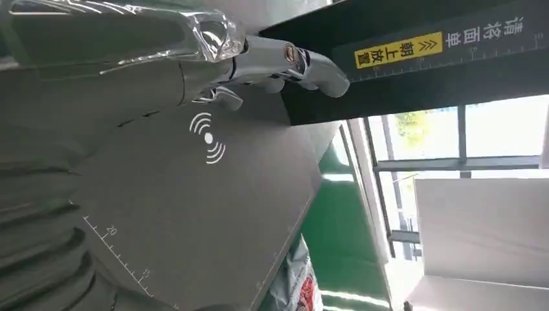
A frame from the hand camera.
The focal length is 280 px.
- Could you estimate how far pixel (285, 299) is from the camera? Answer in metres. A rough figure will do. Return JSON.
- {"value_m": 0.43}
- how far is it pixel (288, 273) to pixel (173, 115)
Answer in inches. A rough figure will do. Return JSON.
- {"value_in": 12}
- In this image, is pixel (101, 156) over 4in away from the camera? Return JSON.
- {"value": true}
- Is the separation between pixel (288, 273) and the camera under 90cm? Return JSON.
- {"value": true}
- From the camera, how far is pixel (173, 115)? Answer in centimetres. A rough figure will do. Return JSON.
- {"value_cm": 27}
